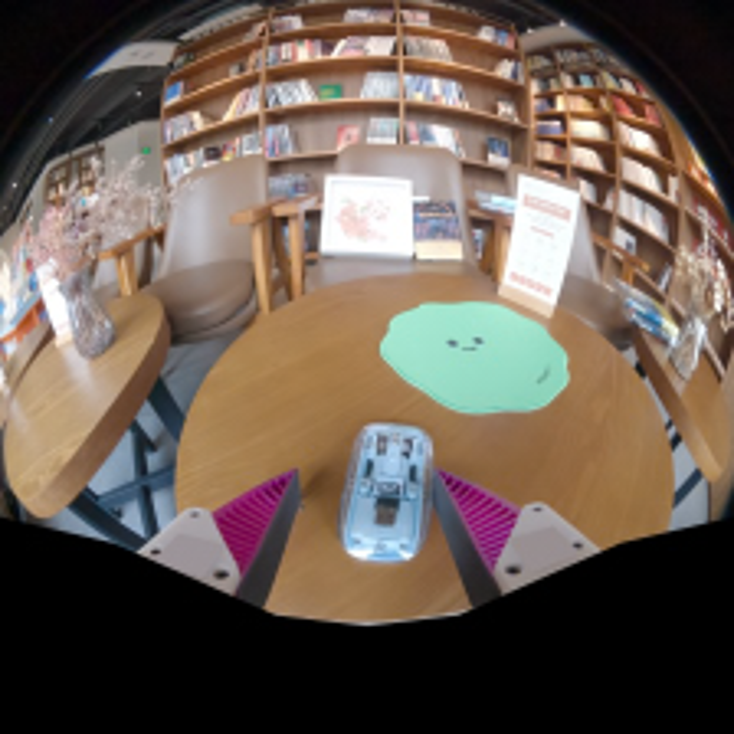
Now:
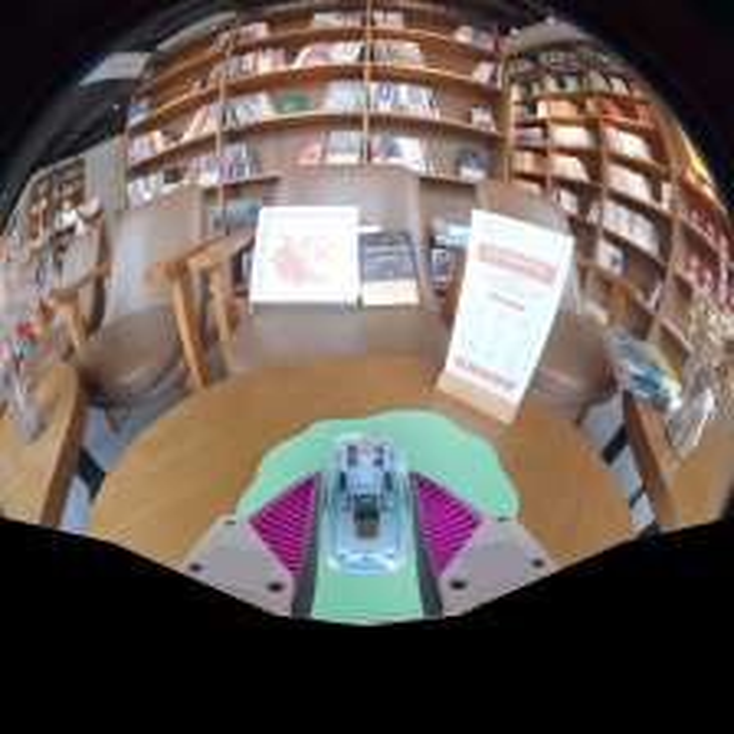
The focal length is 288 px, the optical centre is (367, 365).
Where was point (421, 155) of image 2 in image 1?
[452, 141]
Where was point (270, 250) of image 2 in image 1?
[335, 211]
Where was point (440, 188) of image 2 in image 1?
[470, 172]
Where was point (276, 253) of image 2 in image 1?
[341, 214]
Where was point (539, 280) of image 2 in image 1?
[561, 217]
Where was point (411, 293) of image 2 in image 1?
[457, 251]
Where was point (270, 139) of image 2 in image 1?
[309, 122]
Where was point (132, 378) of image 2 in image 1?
[209, 309]
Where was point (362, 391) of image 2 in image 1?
[446, 292]
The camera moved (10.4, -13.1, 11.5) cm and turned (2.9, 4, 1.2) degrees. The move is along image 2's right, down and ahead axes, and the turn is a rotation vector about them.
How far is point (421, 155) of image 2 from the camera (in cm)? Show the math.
In image 1: (452, 141)
Lens distortion: too large to triangulate
Depth by eye: about 133.1 cm
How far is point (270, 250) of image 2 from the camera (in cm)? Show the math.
In image 1: (335, 211)
Lens distortion: too large to triangulate
Depth by eye: about 72.6 cm
